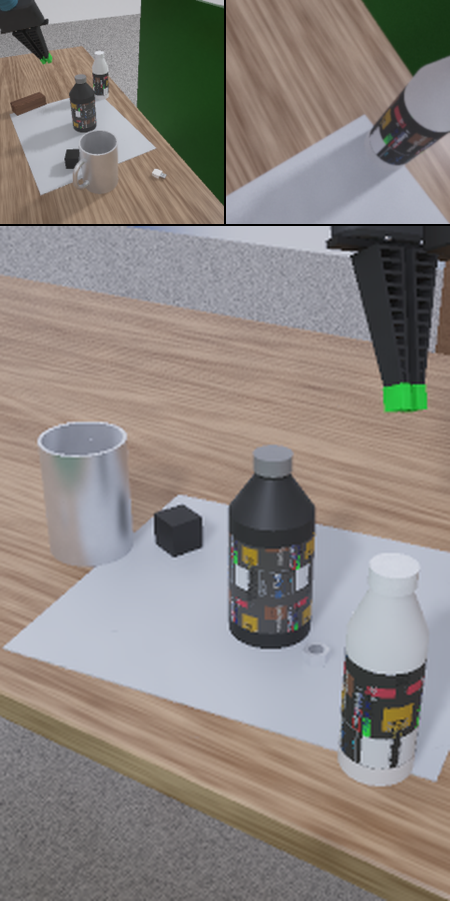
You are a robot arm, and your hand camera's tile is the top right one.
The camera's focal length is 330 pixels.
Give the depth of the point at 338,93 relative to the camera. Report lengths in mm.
The point at 338,93 sits 364mm from the camera.
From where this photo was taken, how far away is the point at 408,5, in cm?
The depth of the point at 408,5 is 83.8cm.
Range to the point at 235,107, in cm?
In this image, the depth of the point at 235,107 is roughly 32.3cm.
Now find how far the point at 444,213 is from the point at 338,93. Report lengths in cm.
A string stretched from the point at 338,93 to the point at 444,213 would measure 16.7cm.
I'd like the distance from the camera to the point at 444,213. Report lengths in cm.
Along the camera's viewing axis, the point at 444,213 is 32.8cm out.
